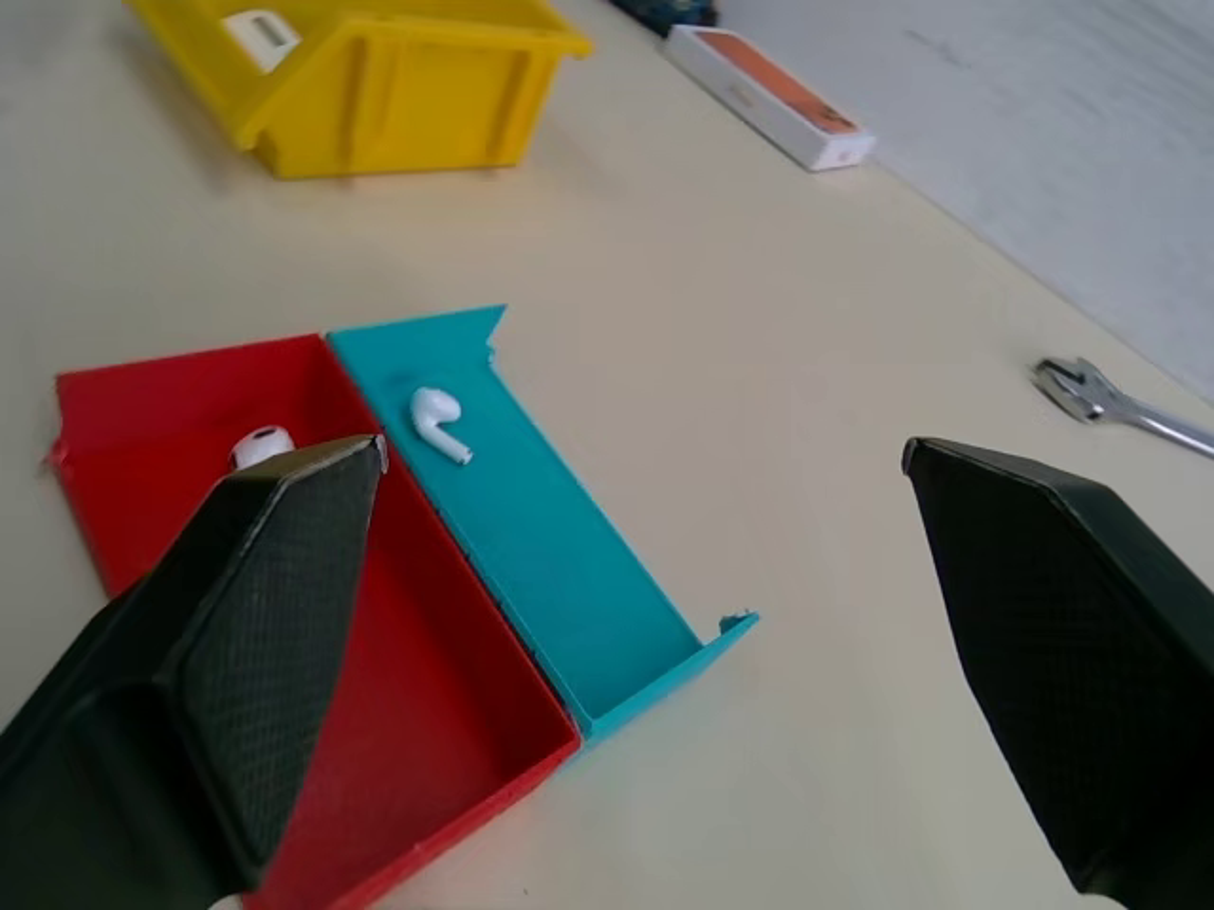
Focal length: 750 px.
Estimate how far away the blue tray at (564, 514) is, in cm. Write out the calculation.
Actual size ≈ 15.5 cm
Edge pixels: (437, 317), (676, 686)
Size in pixels = √((676 − 437)² + (686 − 317)²) = 440 px
Distance from the camera = focal length × actual size ÷ size in pixels = 750 × 15.5 ÷ 440 = 26.4 cm
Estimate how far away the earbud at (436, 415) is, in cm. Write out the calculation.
Actual size ≈ 2.6 cm
Edge pixels: (429, 387), (446, 455)
Size in pixels = √((446 − 429)² + (455 − 387)²) = 70 px
Distance from the camera = focal length × actual size ÷ size in pixels = 750 × 2.6 ÷ 70 = 27.9 cm
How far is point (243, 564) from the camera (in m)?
0.06
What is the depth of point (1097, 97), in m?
0.63
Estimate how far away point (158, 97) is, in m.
0.36
